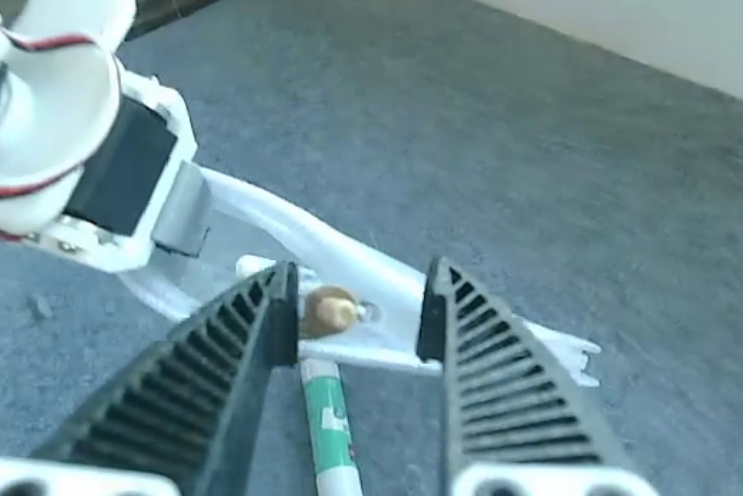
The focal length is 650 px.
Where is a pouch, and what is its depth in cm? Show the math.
Location: (331, 432)
Opposite edges: (308, 434), (350, 428)
Size in pixels = √((350 - 308)² + (434 - 428)²) = 42 px
Real size ≈ 2.0 cm
Distance = focal length · real size / size in pixels = 650 · 2.0 / 42 = 31.0 cm
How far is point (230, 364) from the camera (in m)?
0.098
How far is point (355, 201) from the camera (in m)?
0.448
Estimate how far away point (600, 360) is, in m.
0.335
